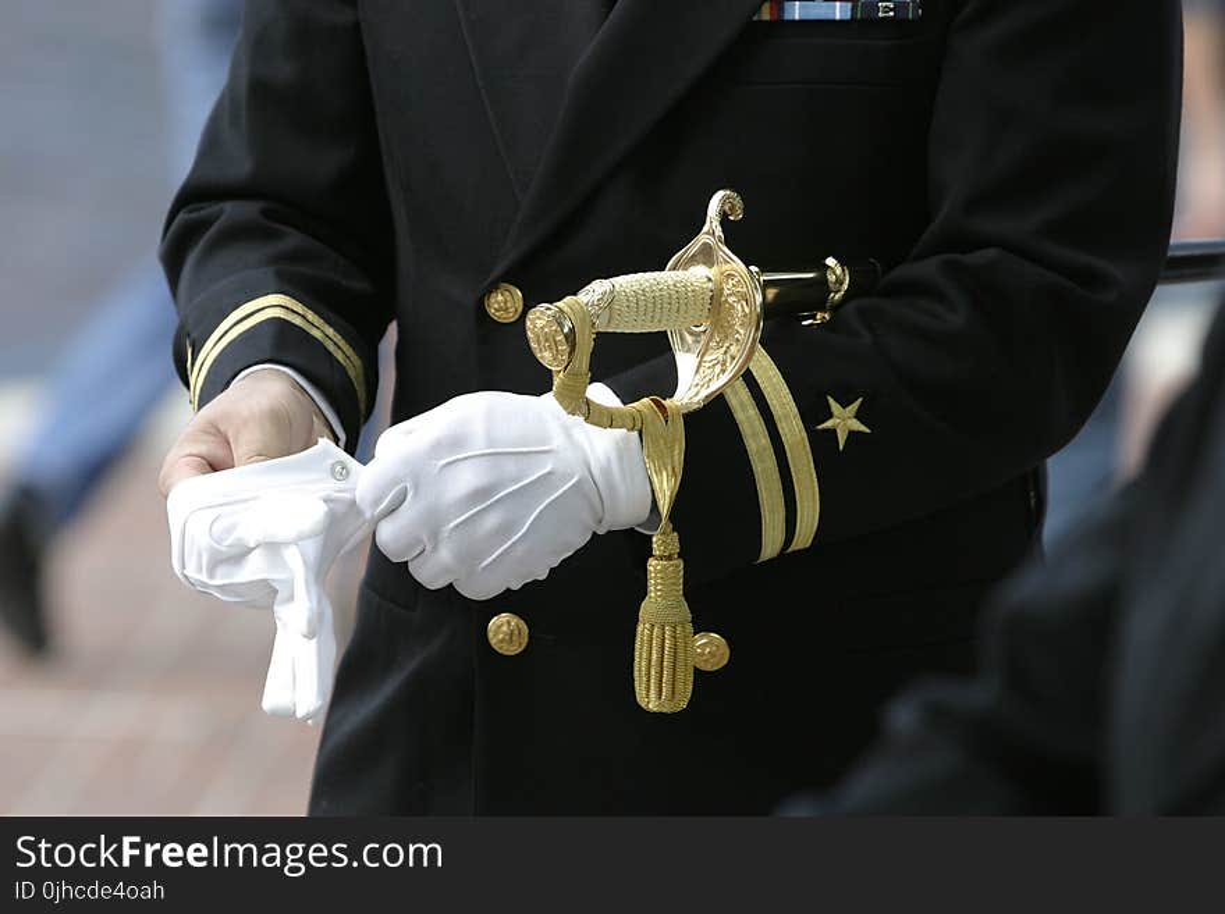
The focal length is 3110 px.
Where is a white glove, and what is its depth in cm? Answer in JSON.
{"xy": [500, 488], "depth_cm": 159.1}
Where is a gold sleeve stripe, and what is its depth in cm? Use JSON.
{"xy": [791, 448], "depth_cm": 163.5}
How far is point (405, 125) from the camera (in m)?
1.763
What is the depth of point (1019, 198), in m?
1.643
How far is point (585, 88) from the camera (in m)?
1.665
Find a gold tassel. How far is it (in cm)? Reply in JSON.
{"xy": [666, 543], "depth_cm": 160.6}
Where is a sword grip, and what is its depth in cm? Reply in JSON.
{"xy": [653, 301], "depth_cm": 155.1}
